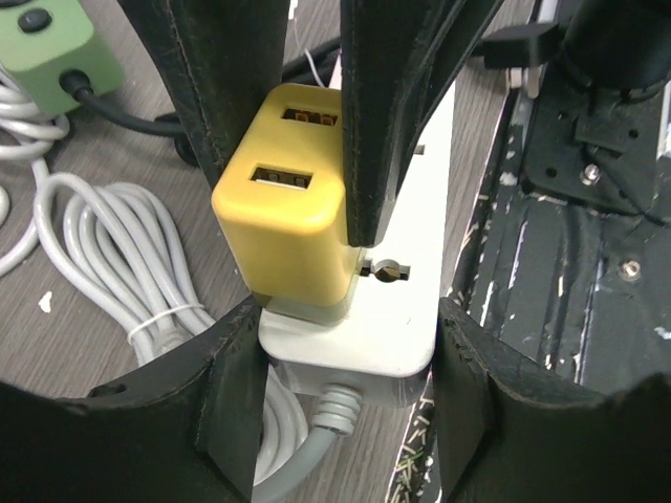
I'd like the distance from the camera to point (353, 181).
Around 8.7 centimetres.
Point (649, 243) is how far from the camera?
Around 23.0 centimetres.
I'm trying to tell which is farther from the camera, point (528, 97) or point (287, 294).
Point (528, 97).
